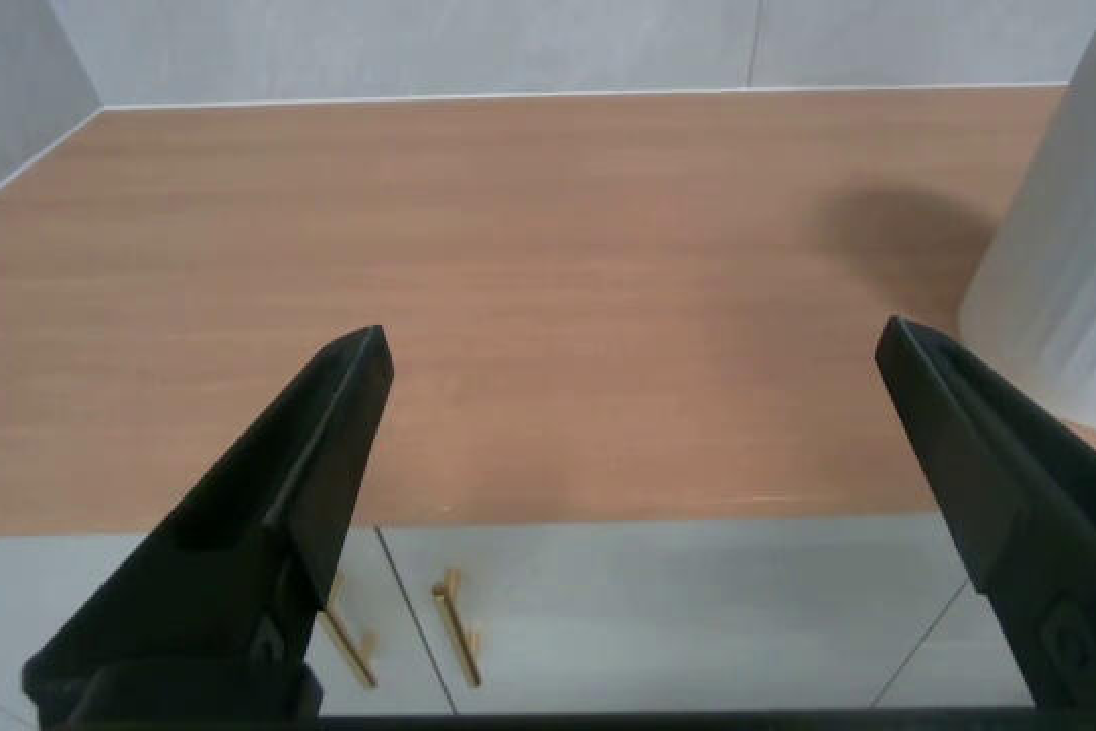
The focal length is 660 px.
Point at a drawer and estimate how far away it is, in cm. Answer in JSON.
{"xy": [727, 616], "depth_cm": 45.9}
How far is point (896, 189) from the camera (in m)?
0.602
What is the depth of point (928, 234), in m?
0.542
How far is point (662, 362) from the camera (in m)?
0.432
